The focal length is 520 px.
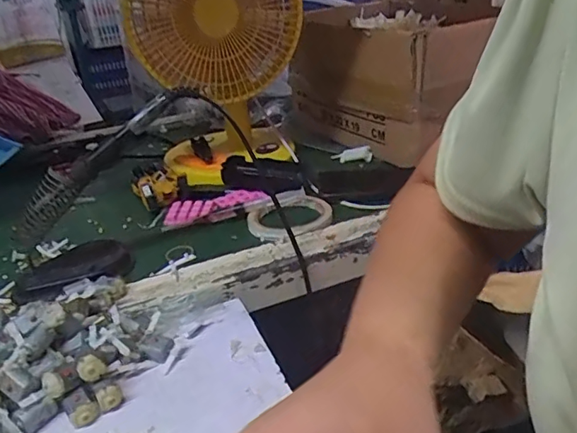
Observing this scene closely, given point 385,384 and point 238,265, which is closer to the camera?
point 385,384

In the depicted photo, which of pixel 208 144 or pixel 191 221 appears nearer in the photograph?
pixel 191 221

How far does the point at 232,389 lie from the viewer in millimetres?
392

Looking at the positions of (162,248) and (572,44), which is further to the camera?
(162,248)

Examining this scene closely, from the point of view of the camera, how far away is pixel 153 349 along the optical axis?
42.4 centimetres

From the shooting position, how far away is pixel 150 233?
0.612 m

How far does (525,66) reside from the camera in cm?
25.9

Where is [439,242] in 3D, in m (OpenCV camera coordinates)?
(0.094, 0.016, 0.326)

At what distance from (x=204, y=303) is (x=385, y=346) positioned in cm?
28.2

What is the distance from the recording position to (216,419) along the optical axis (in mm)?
370

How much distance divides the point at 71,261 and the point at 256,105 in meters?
0.434

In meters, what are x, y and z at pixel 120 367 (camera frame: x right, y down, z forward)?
(-0.132, 0.118, 0.409)

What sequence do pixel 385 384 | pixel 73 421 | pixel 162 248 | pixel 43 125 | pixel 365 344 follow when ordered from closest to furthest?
pixel 385 384
pixel 365 344
pixel 73 421
pixel 162 248
pixel 43 125

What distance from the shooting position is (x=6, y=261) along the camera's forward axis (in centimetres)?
58.4

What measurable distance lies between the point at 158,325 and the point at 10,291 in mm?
174

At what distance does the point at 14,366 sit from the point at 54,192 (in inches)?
6.66

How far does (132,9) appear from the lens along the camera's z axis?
2.109 feet

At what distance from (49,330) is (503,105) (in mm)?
356

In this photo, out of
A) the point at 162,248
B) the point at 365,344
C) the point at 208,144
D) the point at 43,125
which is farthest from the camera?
the point at 43,125

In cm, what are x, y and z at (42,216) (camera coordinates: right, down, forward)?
(-23.5, 0.0, 49.9)

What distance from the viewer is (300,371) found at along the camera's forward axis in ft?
3.169

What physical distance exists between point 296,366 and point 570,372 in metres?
0.784

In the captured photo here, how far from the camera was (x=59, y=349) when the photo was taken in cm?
41.4
